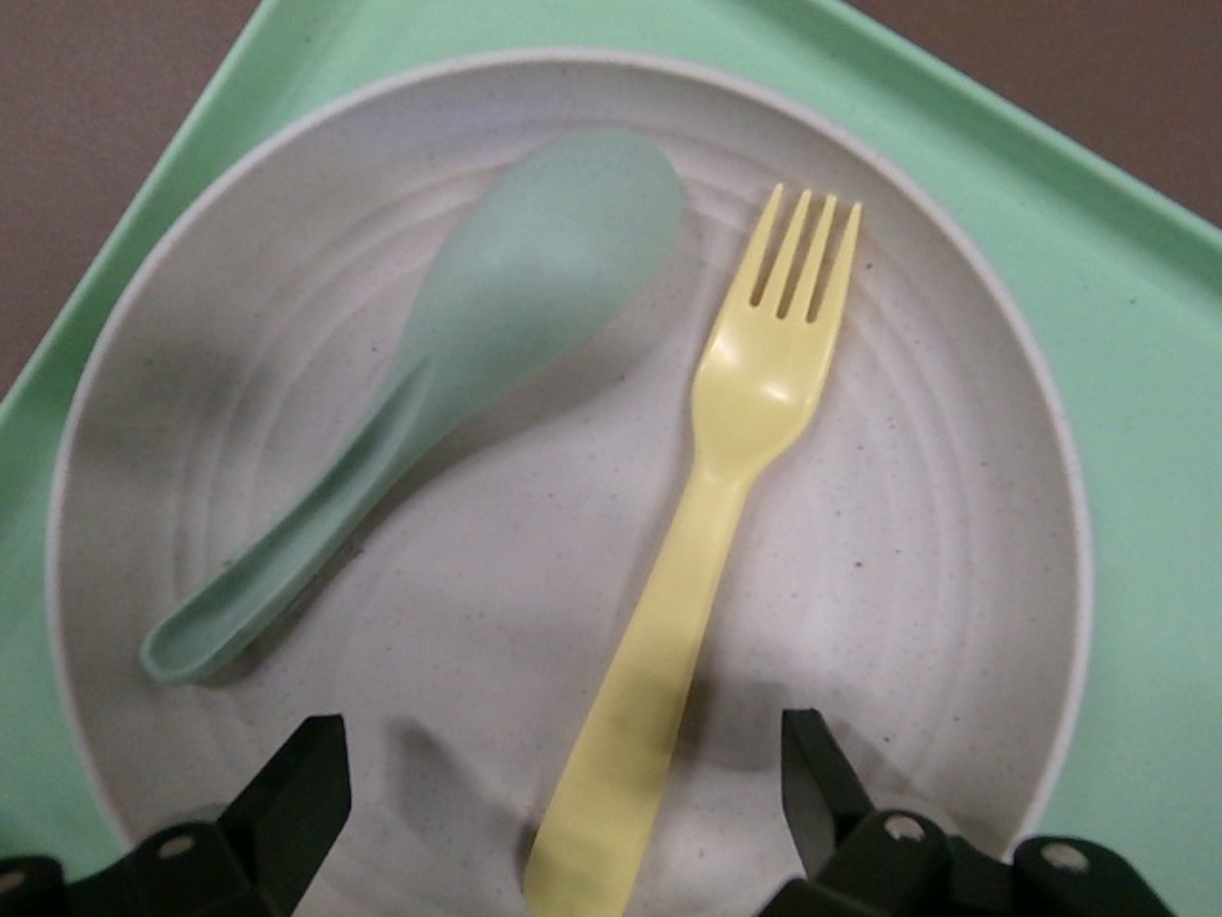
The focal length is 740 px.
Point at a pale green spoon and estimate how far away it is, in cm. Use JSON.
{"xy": [497, 325], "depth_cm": 14.3}
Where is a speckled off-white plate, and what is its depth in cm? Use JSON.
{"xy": [917, 572], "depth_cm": 15.4}
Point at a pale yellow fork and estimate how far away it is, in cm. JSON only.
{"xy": [736, 478], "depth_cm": 15.2}
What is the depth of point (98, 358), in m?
0.144
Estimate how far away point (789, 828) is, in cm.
15.0
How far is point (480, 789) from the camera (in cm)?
15.9
